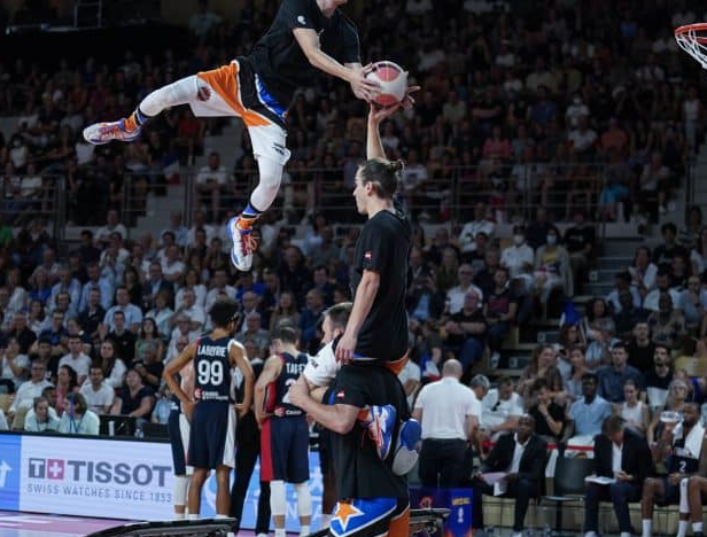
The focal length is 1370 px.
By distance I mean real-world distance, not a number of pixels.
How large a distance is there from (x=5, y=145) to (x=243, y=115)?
17.9m

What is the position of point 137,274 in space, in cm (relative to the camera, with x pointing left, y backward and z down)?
(313, -1985, 9)

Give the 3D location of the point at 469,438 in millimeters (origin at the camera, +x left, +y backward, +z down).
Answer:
(-1225, -14421, 1793)

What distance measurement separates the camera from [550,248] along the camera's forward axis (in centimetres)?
1794

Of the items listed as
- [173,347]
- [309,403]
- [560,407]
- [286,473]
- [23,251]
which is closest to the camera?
[309,403]

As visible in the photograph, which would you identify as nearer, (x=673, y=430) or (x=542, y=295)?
(x=673, y=430)

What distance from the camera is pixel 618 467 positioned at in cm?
1381

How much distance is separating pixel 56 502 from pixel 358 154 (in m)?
7.63

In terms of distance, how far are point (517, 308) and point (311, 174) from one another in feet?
16.7

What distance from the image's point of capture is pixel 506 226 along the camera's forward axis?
19326mm

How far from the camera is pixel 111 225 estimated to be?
70.6 feet

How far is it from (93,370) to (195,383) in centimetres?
490

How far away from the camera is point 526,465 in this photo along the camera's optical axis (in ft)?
47.1

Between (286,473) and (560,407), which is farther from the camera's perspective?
(560,407)

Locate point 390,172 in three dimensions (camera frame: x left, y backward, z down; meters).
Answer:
(-0.18, -6.44, -0.45)

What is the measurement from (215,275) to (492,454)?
5657mm

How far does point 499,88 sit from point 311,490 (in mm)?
8746

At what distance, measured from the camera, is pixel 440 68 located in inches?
861

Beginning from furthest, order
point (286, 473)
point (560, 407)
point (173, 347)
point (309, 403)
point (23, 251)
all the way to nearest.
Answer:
point (23, 251) → point (173, 347) → point (560, 407) → point (286, 473) → point (309, 403)

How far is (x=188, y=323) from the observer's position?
17772mm

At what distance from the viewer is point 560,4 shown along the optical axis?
71.2 ft

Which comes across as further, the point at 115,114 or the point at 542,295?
the point at 115,114

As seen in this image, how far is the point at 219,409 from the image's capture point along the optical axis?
12030 mm
